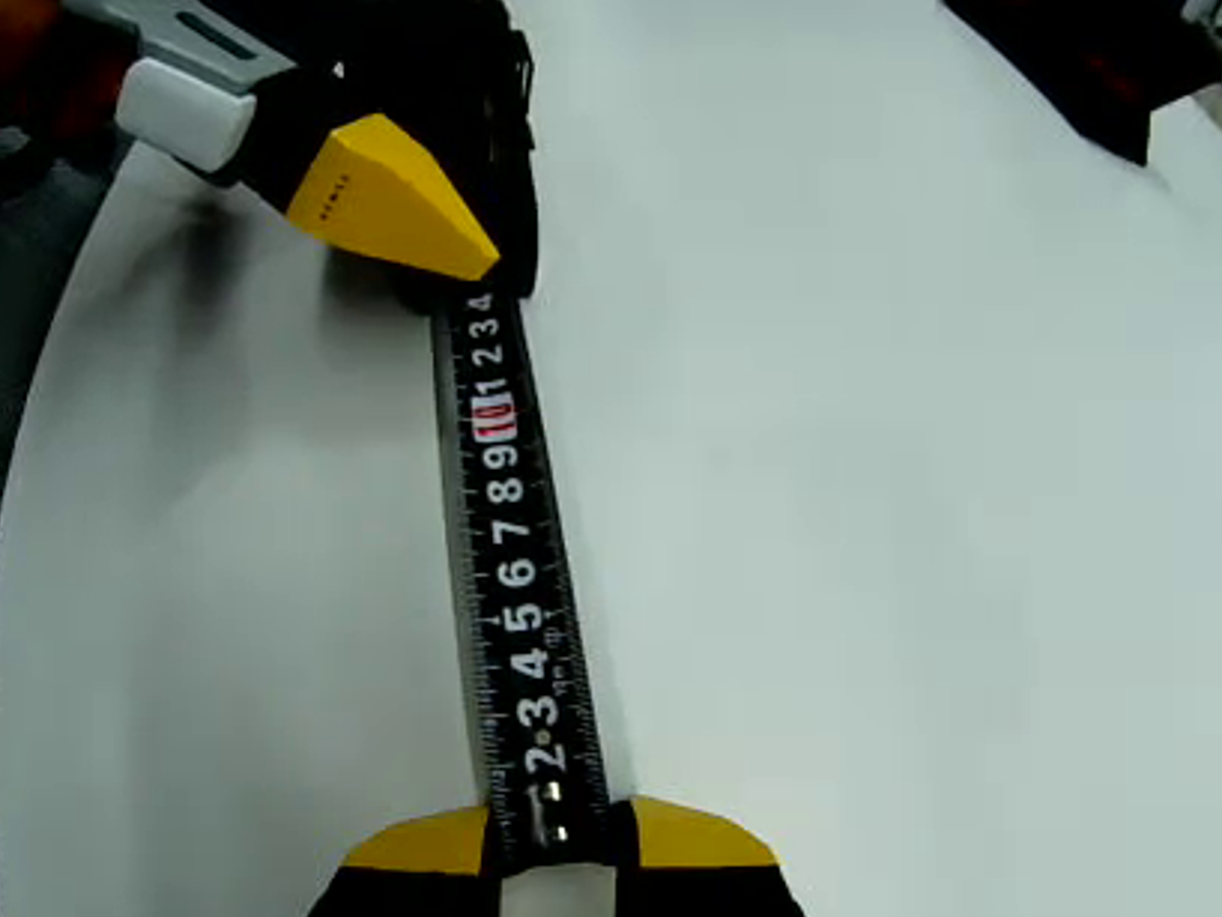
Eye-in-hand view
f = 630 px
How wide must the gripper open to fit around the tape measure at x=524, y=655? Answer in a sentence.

The width of the tape measure at x=524, y=655 is 2.3 cm.

